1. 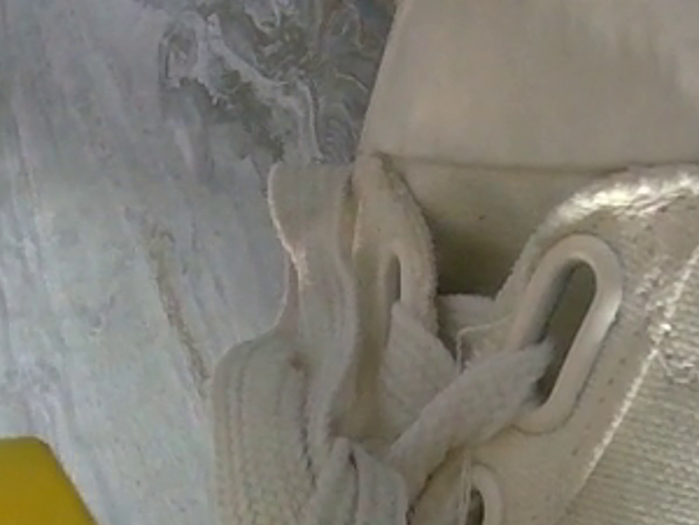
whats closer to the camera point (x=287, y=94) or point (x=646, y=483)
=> point (x=646, y=483)
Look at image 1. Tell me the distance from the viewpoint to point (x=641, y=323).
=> roughly 9.8 centimeters
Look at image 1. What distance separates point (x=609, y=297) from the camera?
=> roughly 9.9 centimeters
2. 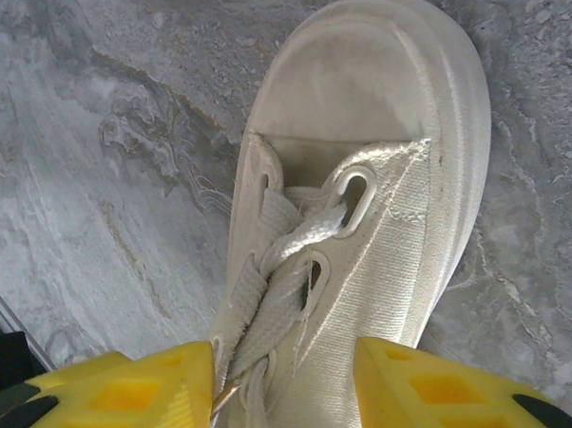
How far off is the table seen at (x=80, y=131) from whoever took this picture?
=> roughly 31.8 centimeters
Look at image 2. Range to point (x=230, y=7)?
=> roughly 20.6 centimeters
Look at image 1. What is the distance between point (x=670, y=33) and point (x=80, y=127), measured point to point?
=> roughly 31.3 centimeters
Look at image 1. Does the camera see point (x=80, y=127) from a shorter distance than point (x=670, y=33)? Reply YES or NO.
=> NO
